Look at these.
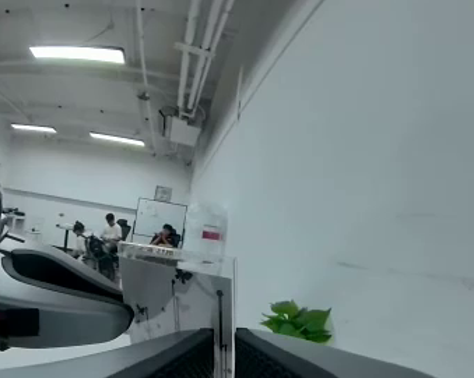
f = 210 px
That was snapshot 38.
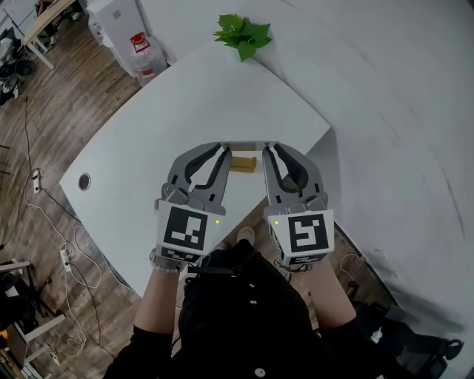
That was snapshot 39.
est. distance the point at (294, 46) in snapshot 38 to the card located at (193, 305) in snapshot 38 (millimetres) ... 1225
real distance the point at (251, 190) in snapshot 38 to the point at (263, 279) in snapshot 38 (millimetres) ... 509
